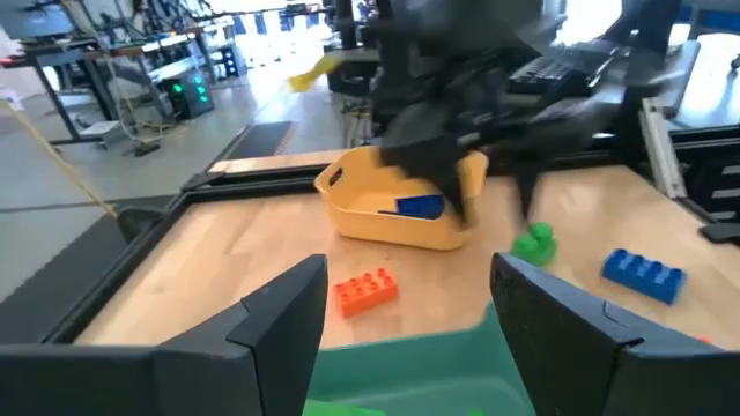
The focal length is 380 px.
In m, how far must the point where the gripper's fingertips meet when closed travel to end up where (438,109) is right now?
0.17

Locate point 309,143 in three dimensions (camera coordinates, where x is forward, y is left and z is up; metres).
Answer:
(3.201, 0.546, 0.581)

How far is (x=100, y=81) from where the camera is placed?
3.74 meters

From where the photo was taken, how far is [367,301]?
0.38m

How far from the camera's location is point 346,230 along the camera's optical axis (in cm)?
48.6

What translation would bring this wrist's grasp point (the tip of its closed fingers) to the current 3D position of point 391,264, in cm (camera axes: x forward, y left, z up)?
(33.8, -1.1, -4.3)

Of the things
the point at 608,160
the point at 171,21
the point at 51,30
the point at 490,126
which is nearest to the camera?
the point at 490,126

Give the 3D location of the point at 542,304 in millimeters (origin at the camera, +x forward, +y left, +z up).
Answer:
(78, -36, -19)

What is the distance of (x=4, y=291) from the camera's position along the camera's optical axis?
186.6cm

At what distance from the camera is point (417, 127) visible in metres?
0.25

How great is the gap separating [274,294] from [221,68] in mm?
5792

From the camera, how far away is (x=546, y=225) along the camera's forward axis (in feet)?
1.35

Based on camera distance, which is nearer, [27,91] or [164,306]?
[164,306]

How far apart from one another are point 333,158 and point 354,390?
0.49m

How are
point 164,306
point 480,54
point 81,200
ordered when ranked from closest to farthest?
point 480,54 → point 164,306 → point 81,200

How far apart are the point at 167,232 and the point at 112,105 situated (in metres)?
4.25

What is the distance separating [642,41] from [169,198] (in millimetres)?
2768

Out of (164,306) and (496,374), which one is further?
(164,306)

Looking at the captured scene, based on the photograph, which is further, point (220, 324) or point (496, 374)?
point (496, 374)

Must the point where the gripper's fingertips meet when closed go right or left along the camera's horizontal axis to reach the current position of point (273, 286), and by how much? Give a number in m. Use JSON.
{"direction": "left", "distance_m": 0.033}

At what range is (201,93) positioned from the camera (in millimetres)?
4341

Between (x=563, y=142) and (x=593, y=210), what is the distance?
1.028ft

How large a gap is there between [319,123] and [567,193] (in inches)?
132.04

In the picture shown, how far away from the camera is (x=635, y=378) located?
54 mm

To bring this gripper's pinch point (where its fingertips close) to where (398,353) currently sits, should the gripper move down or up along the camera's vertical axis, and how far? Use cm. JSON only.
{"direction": "down", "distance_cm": 9.1}

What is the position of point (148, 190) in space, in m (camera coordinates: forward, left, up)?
(2.769, 1.674, 0.162)

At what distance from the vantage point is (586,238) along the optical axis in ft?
1.46
